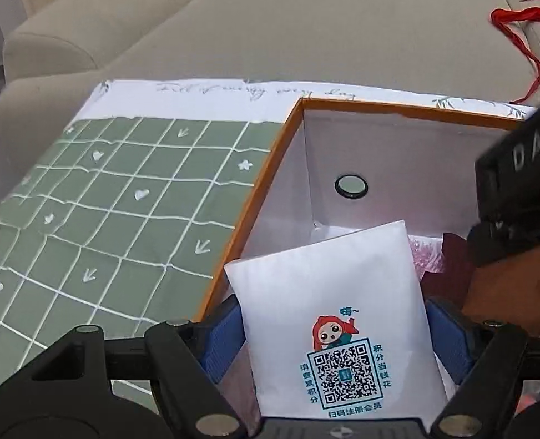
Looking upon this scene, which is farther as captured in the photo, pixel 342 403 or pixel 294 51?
pixel 294 51

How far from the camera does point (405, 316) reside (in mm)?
130

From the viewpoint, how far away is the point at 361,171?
10.64 inches

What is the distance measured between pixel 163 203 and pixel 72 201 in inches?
4.40

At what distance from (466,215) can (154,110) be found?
38.5 cm

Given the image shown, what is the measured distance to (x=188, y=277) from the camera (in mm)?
312

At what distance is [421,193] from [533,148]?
0.623 feet

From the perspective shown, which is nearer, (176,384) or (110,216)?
(176,384)

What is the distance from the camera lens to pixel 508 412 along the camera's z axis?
0.06m

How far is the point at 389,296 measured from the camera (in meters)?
0.13

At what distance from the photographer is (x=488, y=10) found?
60.9cm

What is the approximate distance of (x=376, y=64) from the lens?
0.51m

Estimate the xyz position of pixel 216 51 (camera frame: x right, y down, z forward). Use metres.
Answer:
(-0.090, -0.257, 0.606)

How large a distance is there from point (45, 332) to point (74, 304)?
0.118ft

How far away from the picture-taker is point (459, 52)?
515 millimetres

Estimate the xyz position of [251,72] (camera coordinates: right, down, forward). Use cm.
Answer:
(-3.0, -19.7, 53.8)

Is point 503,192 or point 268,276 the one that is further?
point 268,276

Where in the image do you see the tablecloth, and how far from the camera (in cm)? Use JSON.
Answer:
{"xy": [116, 201], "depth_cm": 38.6}
